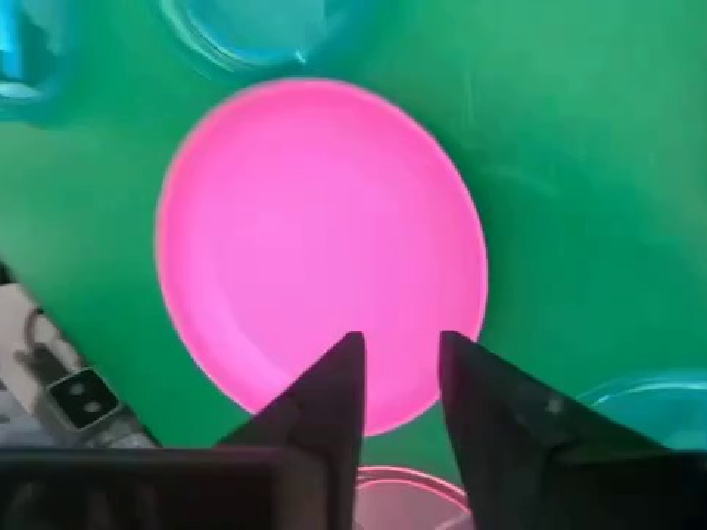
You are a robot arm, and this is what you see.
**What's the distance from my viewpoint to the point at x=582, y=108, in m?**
Roughly 0.213 metres from the viewpoint.

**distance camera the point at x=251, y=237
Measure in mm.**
Maybe 298 millimetres.

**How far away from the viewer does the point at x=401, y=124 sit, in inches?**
Approximately 9.3 inches.

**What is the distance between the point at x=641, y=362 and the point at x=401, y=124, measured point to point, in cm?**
approx 16.5 centimetres

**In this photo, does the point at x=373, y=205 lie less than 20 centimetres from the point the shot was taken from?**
No

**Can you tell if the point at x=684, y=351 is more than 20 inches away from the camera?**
No

